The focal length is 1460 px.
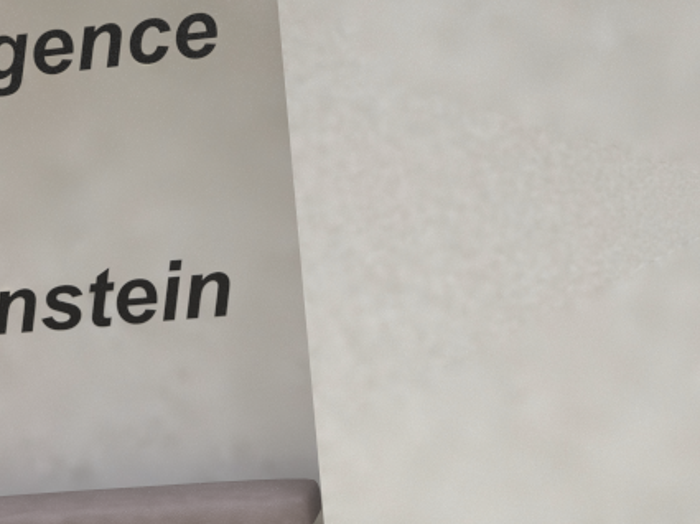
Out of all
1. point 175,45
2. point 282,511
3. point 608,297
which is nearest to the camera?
point 608,297

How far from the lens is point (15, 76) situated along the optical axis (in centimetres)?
712

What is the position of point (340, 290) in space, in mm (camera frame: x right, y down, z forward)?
(-44, 121, 6167)

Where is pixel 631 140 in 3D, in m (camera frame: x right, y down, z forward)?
(1.14, -0.49, 6.06)

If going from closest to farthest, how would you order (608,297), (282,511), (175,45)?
(608,297) < (282,511) < (175,45)

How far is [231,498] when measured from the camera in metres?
6.54

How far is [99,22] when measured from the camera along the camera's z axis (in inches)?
279

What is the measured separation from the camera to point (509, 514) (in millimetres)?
6131

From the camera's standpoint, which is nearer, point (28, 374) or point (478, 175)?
point (478, 175)

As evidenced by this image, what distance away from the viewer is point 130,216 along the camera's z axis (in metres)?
7.09

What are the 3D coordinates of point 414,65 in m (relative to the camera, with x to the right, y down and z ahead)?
(0.27, -0.82, 6.12)

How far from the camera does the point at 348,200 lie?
6155 millimetres

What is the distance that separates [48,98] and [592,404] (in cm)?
301

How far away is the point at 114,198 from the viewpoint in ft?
23.3

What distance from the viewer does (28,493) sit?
717 centimetres

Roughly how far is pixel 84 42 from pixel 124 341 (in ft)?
4.88

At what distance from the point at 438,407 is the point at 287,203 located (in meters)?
1.42

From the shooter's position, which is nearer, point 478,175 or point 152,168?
point 478,175

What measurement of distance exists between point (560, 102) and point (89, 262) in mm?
2469

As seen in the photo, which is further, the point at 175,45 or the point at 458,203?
the point at 175,45

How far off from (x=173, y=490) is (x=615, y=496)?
1986mm

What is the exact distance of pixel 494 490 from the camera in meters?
6.13

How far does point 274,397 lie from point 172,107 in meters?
1.49
